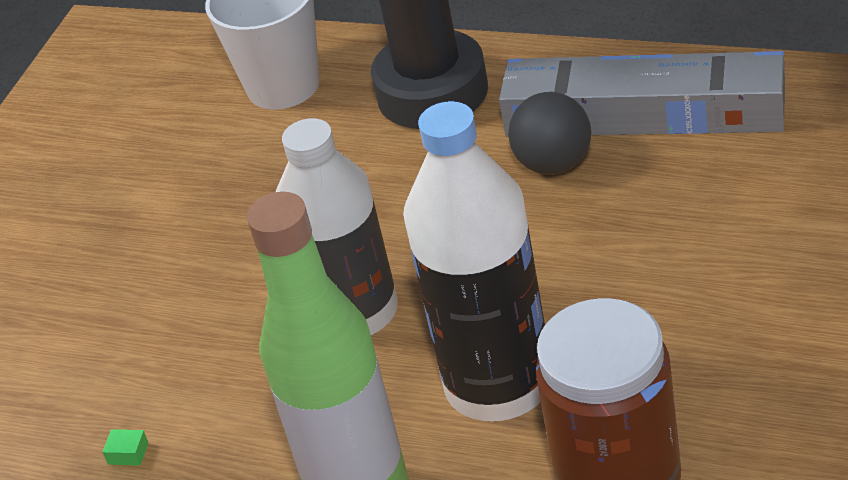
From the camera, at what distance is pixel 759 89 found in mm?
1205

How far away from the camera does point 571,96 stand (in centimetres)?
123.3

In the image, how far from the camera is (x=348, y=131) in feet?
4.272

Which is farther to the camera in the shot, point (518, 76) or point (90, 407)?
point (518, 76)

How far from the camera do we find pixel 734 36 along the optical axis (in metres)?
2.690

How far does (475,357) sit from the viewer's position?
103.8 cm

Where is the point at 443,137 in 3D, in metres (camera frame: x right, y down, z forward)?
(0.010, -0.055, 0.949)

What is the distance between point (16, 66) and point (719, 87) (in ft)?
6.389

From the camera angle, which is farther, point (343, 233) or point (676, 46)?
point (676, 46)

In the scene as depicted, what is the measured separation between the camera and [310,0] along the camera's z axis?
4.232ft

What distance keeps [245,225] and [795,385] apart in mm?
404

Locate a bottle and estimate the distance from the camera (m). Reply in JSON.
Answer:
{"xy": [474, 270], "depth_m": 0.989}

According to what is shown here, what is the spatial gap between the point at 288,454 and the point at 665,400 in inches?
9.90

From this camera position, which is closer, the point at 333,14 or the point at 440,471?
the point at 440,471

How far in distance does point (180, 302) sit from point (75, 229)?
0.123 m

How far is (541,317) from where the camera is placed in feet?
3.454

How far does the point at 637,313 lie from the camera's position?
3.146 ft

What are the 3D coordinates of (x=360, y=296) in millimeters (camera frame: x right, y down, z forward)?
(-40, 36, 1121)
